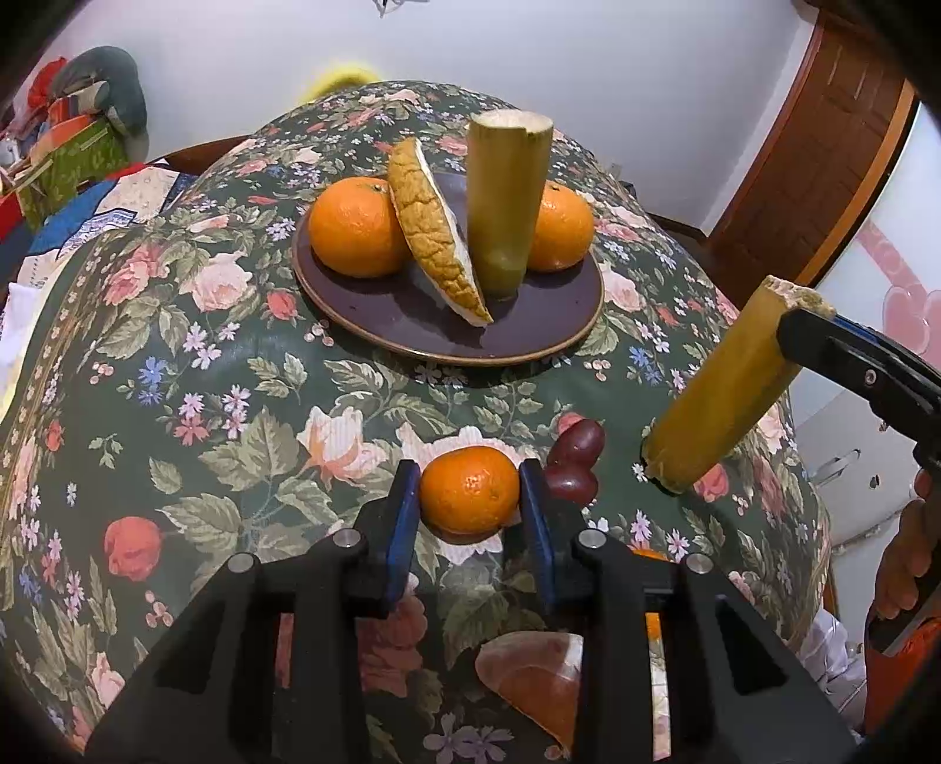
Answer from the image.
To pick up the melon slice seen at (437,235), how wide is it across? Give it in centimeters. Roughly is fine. It's about 2 cm across.
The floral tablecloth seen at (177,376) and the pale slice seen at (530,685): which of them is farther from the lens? The floral tablecloth is the more distant one.
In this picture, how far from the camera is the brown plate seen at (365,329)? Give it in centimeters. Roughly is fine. Around 16 cm.
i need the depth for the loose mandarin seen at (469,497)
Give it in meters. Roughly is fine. Its depth is about 0.10 m.
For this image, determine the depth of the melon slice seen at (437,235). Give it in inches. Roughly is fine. 6 in, roughly.
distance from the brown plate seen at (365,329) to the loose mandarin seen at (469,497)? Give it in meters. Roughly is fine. approx 0.09 m
